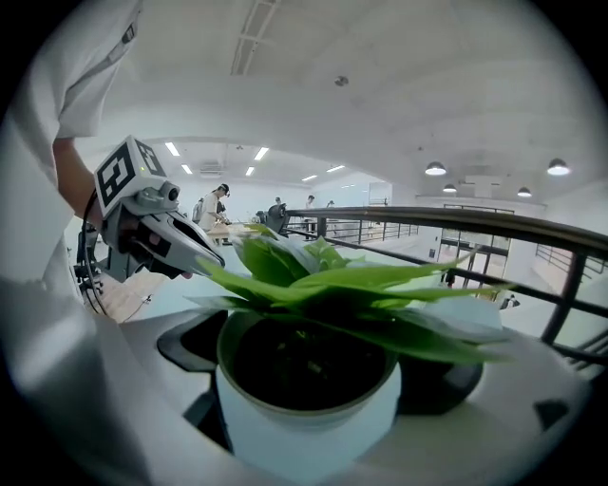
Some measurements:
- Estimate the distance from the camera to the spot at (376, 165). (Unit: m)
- About 3.61 m
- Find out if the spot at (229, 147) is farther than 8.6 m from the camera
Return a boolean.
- False
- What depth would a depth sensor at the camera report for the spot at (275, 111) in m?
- About 1.99 m
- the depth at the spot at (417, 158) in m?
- About 3.96 m
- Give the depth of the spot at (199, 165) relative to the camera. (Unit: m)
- About 4.99 m
